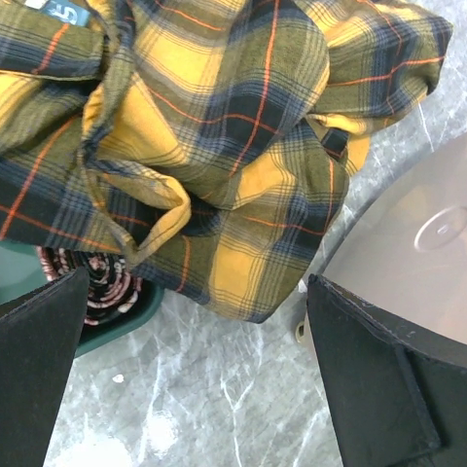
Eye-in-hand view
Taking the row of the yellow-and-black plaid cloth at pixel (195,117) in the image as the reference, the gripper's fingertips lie below it.
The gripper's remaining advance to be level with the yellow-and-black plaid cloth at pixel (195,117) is 4.8 inches.
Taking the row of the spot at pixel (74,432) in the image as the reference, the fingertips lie above it.
